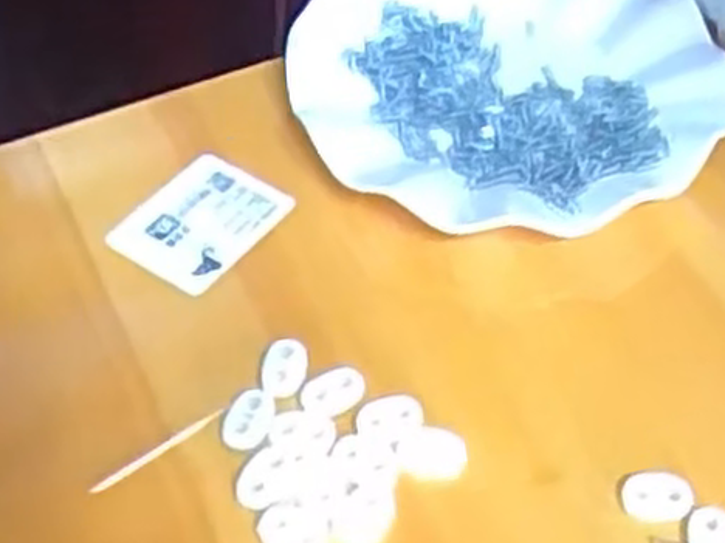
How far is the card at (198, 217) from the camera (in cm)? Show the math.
Opposite edges: (105, 243), (293, 200)
Real span ≈ 7.7 cm
Span in pixels = sqrt((293 - 105)^2 + (243 - 200)^2) = 193 px
Focal length ≈ 1140 px
Distance = focal length * real span / span in pixels = 1140 * 7.7 / 193 = 45.5 cm
